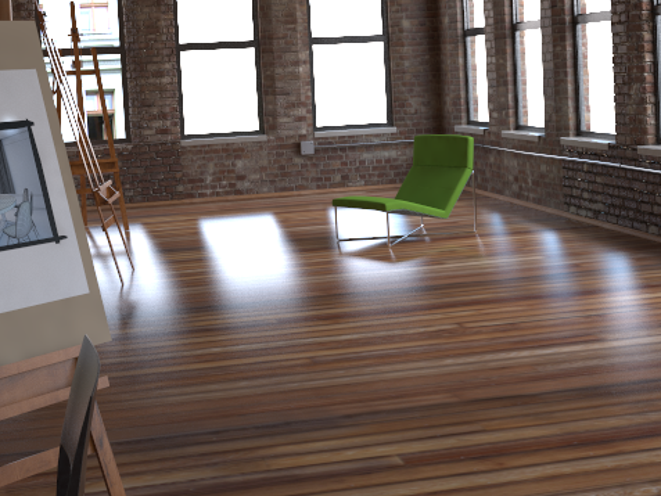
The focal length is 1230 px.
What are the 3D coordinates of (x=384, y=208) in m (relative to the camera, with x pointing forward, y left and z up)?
(9.31, -0.41, 0.30)

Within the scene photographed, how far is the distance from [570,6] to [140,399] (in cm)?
644

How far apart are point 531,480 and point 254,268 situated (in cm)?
485

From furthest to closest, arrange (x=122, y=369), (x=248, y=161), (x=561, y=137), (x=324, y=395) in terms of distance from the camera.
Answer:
(x=248, y=161) > (x=561, y=137) > (x=122, y=369) > (x=324, y=395)

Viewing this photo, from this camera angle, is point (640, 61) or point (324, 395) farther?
point (640, 61)

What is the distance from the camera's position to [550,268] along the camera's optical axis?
8.10 metres

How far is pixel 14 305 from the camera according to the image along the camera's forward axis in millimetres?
3298

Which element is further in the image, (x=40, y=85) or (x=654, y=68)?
(x=654, y=68)

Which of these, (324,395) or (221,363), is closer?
(324,395)

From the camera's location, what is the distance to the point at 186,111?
13.5 m

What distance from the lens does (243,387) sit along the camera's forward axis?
18.0 ft

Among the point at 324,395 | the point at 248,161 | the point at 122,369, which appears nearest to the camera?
the point at 324,395

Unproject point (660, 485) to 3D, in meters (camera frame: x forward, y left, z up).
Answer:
(3.99, -1.05, -0.75)

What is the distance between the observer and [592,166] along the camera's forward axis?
1001cm

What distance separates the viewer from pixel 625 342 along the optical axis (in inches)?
233

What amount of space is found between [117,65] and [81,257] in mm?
10095

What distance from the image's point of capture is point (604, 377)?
5.33 m

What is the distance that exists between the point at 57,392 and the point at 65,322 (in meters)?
0.22

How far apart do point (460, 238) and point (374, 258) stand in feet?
3.36

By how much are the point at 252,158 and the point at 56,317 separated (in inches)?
403

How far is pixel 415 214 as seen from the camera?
31.9ft

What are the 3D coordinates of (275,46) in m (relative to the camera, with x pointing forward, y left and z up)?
(13.44, 0.61, 2.23)

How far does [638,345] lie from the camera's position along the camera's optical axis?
5.86m
